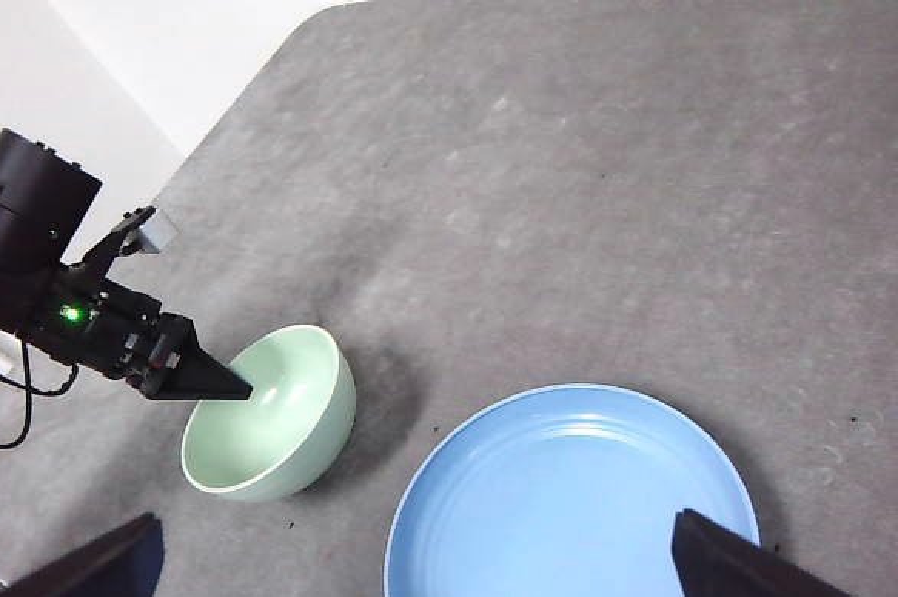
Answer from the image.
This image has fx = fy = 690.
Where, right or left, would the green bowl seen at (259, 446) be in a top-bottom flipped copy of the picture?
left
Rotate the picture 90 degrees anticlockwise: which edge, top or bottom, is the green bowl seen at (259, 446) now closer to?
bottom
